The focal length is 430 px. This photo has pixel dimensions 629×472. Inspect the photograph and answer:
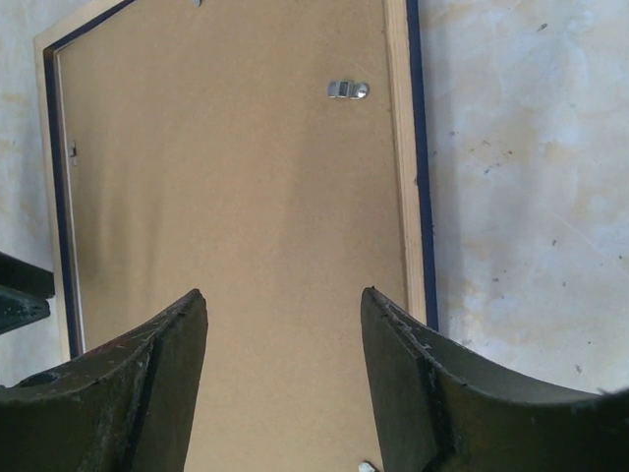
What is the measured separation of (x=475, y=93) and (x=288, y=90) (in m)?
0.098

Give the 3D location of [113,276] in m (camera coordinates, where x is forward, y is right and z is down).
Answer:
(0.337, -0.164, 0.033)

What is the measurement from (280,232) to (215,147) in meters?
0.074

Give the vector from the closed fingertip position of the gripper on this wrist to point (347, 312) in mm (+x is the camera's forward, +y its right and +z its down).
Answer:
(77, 28, 19)

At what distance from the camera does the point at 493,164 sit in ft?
0.640

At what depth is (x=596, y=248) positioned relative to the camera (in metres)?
0.177

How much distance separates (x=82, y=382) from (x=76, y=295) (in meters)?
0.349

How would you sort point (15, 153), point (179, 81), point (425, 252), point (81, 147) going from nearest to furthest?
1. point (425, 252)
2. point (179, 81)
3. point (81, 147)
4. point (15, 153)

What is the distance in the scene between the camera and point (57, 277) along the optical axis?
37.4 cm

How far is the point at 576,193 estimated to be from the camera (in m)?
0.179

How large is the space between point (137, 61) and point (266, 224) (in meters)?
0.168

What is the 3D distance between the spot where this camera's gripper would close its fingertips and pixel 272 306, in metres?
0.106

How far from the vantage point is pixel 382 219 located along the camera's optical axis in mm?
211

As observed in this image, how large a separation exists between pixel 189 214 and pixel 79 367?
21.3cm

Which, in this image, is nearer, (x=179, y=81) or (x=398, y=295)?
(x=398, y=295)

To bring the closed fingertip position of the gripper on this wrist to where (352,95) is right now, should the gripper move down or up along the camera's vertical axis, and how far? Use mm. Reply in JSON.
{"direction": "up", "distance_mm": 92}

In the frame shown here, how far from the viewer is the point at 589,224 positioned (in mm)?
178

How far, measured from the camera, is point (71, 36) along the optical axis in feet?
1.145

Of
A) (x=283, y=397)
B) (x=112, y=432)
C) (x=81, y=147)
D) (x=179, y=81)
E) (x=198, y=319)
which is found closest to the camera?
(x=112, y=432)

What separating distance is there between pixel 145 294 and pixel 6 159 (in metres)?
0.278

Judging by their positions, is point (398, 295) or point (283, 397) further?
point (283, 397)

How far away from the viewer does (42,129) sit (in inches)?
14.47

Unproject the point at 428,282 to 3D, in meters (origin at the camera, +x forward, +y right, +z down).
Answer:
(0.207, 0.054, 0.023)

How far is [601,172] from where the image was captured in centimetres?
17.4

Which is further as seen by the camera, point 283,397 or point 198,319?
point 283,397

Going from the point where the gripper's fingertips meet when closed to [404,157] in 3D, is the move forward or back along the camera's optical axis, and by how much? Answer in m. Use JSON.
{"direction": "forward", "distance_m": 0.053}

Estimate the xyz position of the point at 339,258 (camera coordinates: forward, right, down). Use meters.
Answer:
(0.226, 0.013, 0.012)
